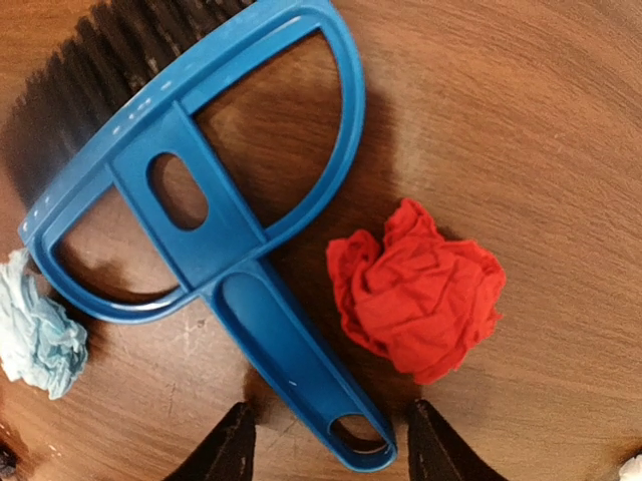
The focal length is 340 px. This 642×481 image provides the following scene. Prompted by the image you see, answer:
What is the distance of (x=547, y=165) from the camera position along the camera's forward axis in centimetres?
7.5

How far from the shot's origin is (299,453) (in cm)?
9.8

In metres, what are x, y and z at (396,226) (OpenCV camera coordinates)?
(0.015, -0.002, 0.073)

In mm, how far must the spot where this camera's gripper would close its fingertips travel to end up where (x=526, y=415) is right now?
69

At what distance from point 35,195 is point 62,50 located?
0.046m

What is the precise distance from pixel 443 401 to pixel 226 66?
0.109m

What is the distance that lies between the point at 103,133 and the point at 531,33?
0.113 metres

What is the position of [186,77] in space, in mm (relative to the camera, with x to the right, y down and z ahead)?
(-31, -36, 66)

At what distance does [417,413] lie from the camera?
0.080 m

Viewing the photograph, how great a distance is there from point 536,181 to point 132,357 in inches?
5.05

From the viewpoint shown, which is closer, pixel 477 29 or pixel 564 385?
pixel 477 29

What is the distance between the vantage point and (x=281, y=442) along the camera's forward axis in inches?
3.82

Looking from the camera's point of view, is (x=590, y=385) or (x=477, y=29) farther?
(x=590, y=385)

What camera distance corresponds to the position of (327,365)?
0.082 meters

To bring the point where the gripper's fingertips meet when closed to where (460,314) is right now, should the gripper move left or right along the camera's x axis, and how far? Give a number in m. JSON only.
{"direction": "right", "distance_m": 0.023}

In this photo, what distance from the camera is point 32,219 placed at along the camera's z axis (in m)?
0.075

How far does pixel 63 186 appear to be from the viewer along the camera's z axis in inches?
2.87

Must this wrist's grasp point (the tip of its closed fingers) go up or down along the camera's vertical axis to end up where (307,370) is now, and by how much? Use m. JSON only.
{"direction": "up", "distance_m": 0.020}

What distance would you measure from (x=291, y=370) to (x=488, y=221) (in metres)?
0.063

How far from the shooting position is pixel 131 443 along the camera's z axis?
10.2cm

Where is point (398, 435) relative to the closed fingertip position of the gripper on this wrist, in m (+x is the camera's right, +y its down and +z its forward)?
(0.022, 0.009, 0.003)

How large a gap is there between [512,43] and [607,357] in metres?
0.110

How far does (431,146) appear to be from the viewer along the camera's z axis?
0.076 metres

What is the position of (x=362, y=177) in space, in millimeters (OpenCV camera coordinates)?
(8, -14, 78)
